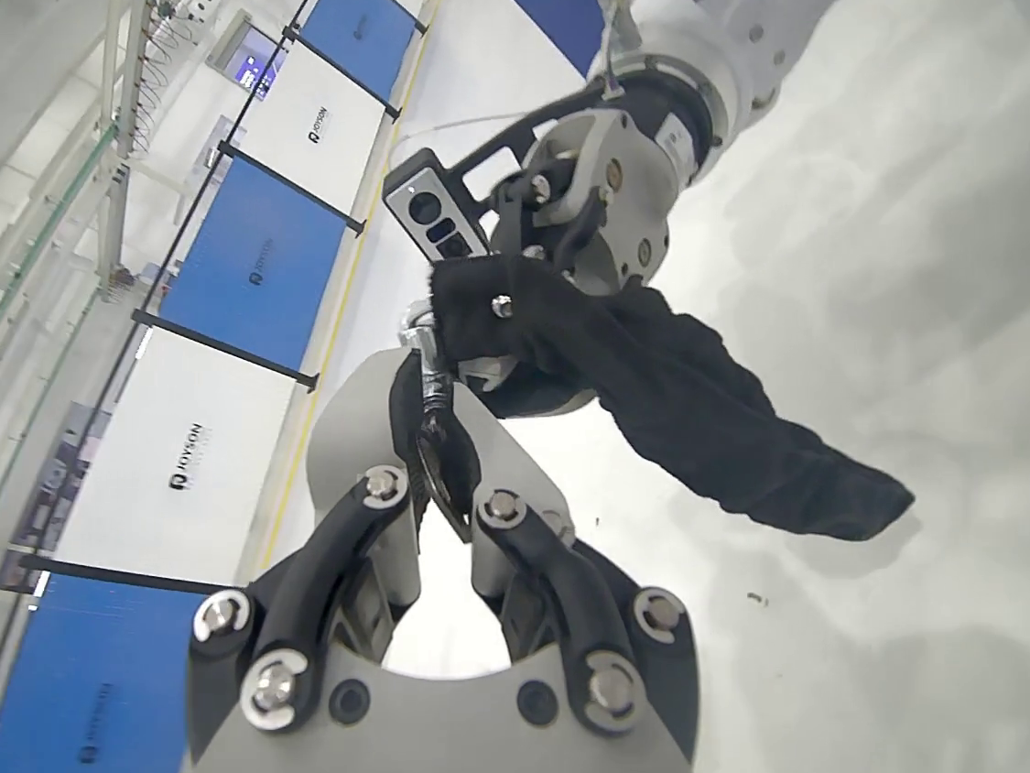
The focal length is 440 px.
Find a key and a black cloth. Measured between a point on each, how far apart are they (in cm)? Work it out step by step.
Key: at (432, 451), depth ≈ 11.6 cm
Black cloth: at (677, 414), depth ≈ 12.6 cm
Gap in the image plane ≈ 7.1 cm
Depth gap = 12.6 - 11.6 = 1.0 cm
Distance = √(gap in the image plane² + depth gap²) = √(7.1² + 1.0²) = 7.2 cm
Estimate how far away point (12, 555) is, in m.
3.10
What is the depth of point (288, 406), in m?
3.05
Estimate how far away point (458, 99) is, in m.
2.92
